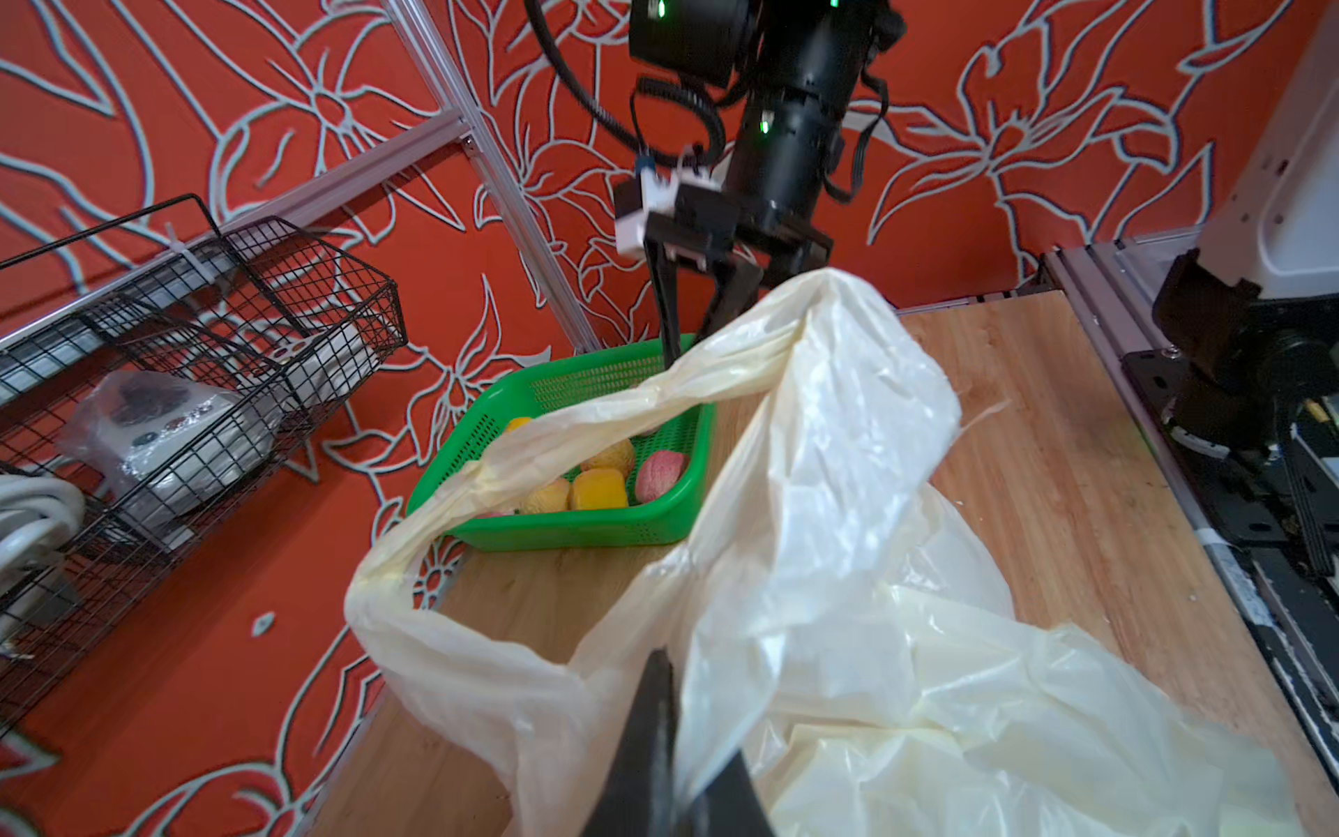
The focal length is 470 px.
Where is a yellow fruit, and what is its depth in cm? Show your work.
Position in the image: (597, 489)
Opposite edges: (571, 490), (624, 486)
Size in the image = √((624 - 571)² + (490 - 486)²) = 53 px
Actual size ≈ 5.8 cm
Depth = focal length · actual size / size in the image = 470 · 5.8 / 53 = 51.4 cm
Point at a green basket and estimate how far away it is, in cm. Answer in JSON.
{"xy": [537, 390], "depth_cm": 67.9}
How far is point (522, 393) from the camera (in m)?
0.67
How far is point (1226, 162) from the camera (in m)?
0.52
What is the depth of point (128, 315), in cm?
35.0
